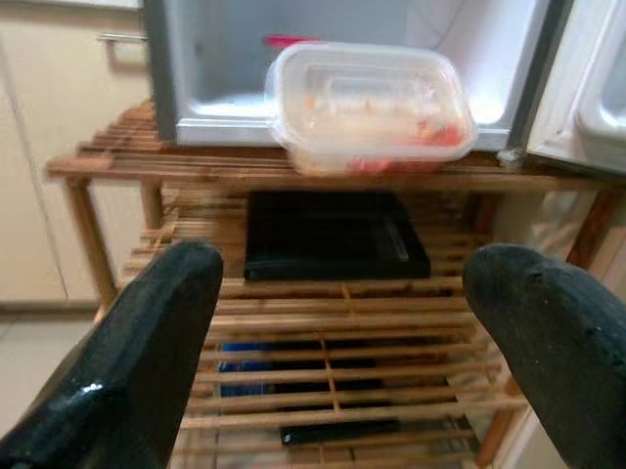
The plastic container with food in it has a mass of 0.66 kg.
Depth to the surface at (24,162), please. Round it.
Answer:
84 cm.
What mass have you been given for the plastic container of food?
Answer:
The plastic container of food has a mass of 0.66 kg.
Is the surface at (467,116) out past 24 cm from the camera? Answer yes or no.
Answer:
Yes.
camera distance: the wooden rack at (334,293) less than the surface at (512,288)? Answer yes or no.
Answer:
No.
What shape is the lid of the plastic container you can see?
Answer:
The lid is a rectangle with rounded corners.
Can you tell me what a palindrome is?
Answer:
A palindrome is a word or phrase that reads the same forwards and backwards, such as "level".
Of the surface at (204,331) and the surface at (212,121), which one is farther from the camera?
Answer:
The surface at (212,121).
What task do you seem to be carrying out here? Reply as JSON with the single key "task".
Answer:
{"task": "moving a food container into or out of an open appliance"}
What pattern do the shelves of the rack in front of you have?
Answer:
The shelves have a striped look made by parallel slats with gaps between them.
